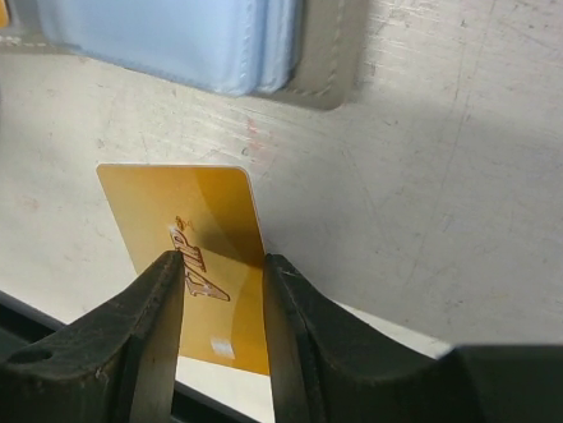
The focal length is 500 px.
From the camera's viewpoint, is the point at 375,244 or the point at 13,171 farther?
the point at 13,171

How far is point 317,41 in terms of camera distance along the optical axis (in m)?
0.10

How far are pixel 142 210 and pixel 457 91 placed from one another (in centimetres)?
9.9

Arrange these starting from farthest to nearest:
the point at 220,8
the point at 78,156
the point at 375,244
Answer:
1. the point at 78,156
2. the point at 375,244
3. the point at 220,8

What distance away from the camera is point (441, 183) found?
11.7 centimetres

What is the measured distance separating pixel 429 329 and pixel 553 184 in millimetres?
53

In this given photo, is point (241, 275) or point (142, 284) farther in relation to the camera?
point (241, 275)

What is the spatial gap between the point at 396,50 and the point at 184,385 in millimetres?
166

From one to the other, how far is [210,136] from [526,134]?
0.07m

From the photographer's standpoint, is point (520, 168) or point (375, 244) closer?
point (520, 168)

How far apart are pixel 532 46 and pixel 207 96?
0.07 meters

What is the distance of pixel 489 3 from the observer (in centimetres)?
9.3

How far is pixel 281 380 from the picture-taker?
105 millimetres

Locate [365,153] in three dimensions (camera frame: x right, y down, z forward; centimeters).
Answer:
(1.9, -1.3, 11.9)

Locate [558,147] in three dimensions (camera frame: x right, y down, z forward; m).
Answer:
(0.054, -0.013, 0.104)

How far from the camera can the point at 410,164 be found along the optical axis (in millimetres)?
117

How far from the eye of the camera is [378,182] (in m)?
0.12

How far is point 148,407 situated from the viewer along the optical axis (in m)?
0.09

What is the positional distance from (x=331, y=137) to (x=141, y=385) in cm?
7.0

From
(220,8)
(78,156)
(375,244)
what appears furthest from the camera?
(78,156)

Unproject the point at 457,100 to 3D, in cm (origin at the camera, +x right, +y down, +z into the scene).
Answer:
(3.6, -2.3, 10.5)

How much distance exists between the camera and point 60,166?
0.16 metres

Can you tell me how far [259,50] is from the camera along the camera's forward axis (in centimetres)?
10.1
